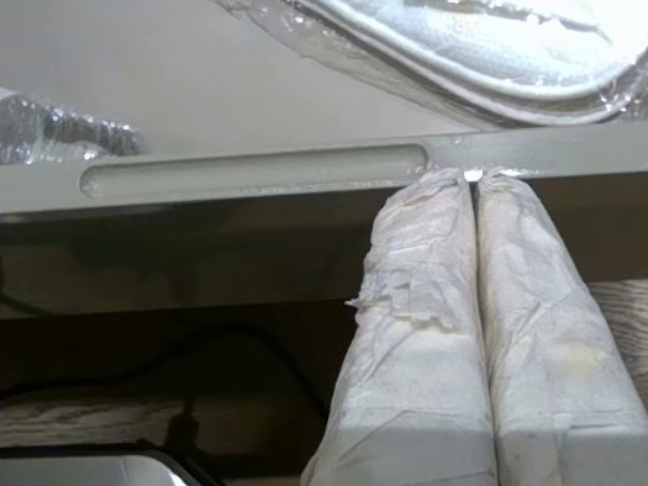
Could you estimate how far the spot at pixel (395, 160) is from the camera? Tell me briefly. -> Along the camera's viewing axis, the spot at pixel (395, 160) is 11.0 inches out.
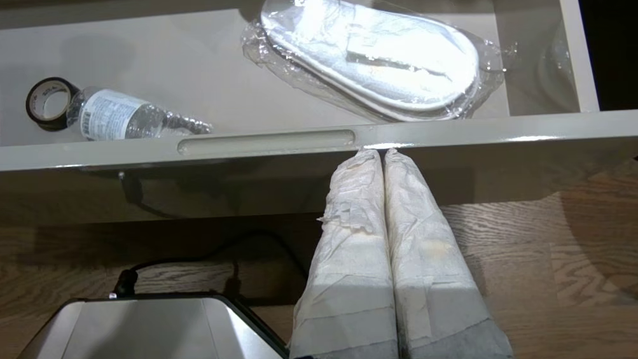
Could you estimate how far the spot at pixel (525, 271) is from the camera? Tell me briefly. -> Along the camera's viewing axis, the spot at pixel (525, 271) is 31.0 inches out.
